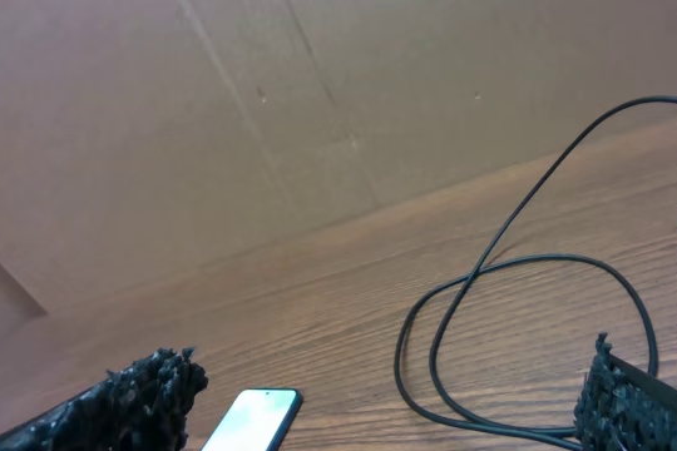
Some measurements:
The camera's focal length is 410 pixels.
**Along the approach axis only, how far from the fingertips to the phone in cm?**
16.8 cm

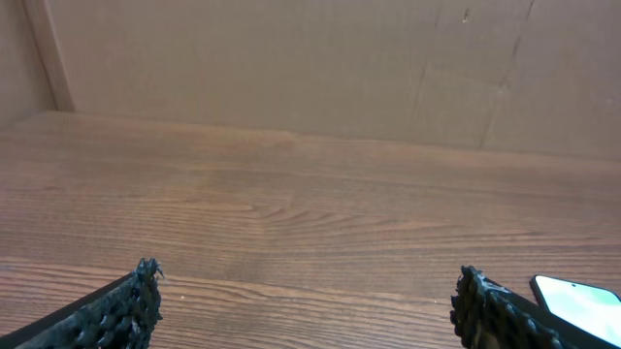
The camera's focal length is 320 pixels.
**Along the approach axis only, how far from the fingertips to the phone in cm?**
14.1 cm

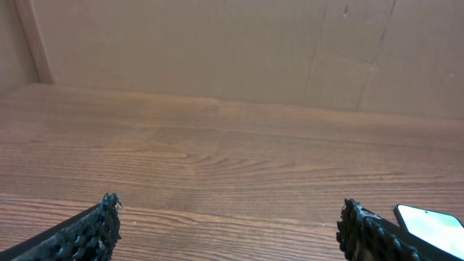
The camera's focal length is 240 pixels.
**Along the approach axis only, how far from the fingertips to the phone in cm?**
14.1 cm

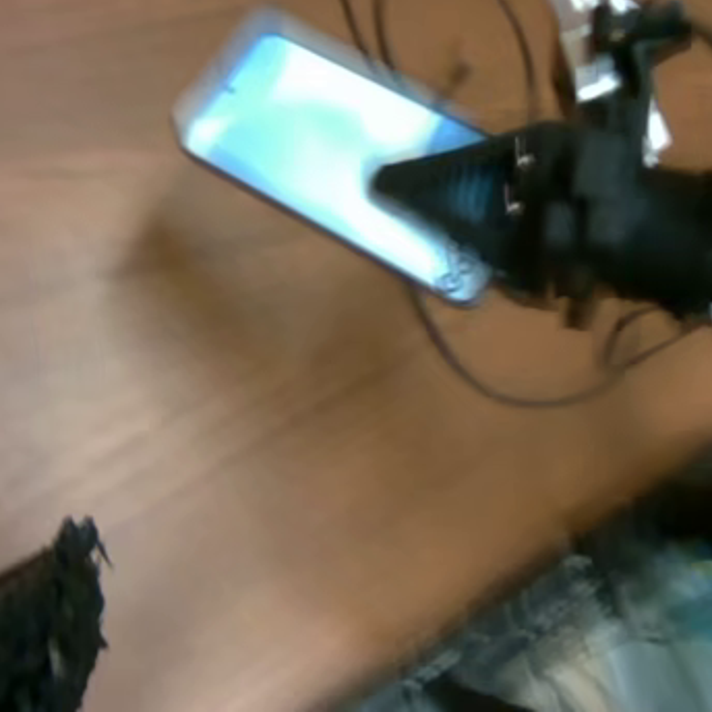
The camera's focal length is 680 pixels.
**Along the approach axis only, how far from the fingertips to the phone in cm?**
24.0 cm

